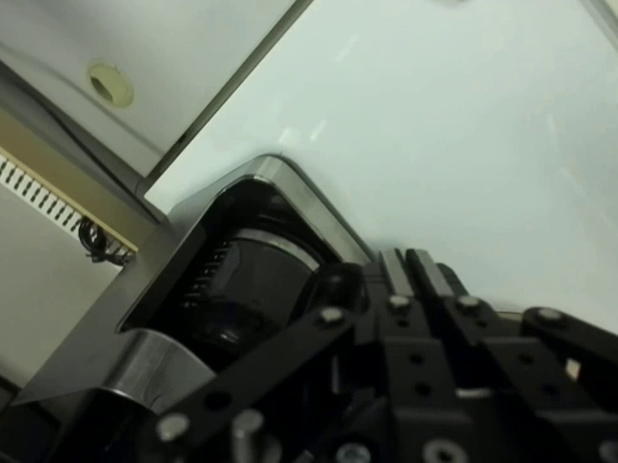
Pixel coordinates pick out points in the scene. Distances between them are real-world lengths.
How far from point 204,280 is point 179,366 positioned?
115 millimetres

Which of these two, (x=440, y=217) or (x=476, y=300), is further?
(x=440, y=217)

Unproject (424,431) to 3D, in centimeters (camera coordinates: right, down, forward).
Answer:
(1.9, 3.2, 7.6)

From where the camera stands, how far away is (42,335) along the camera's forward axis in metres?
0.569

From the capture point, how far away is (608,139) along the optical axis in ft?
1.037

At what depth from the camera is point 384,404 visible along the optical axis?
0.095 metres

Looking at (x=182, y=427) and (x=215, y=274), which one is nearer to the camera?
(x=182, y=427)

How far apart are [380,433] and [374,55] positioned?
289 millimetres

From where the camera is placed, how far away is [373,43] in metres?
0.322

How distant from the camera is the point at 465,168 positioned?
36.3 centimetres

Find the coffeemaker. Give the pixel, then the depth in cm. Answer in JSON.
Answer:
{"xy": [158, 367], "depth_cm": 29.4}

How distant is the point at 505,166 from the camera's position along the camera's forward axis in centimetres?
35.2

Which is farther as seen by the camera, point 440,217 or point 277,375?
point 440,217

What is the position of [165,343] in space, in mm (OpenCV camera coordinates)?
(-92, 71, 303)

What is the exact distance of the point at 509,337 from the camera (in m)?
0.106

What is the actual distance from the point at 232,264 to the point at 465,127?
222mm

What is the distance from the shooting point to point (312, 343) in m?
0.110

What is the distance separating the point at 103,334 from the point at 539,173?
34.1 centimetres
